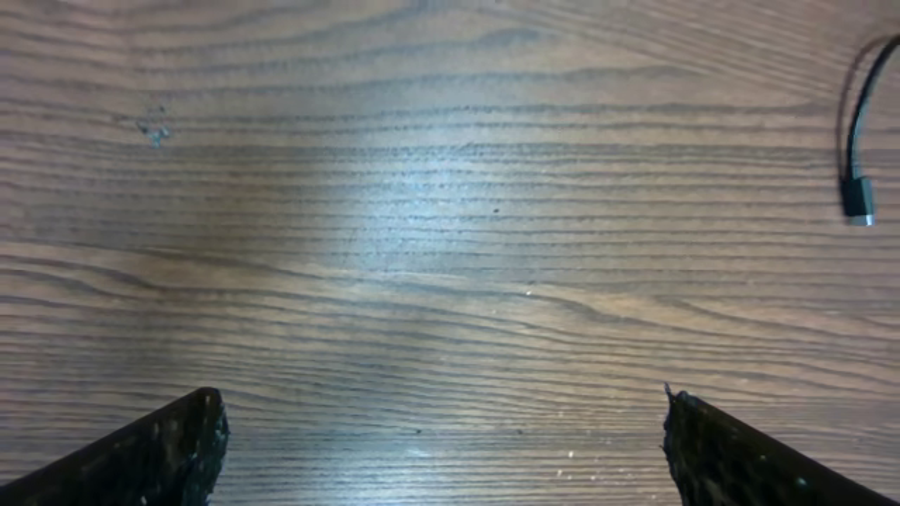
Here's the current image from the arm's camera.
Input: Give the lateral move that would center the gripper on the small connector near [858, 197].
Output: 23.8 cm right
Input: How far in the gripper's pointing direction does the small connector near [858, 197] lie beyond the fingertips?
Output: 18.1 cm
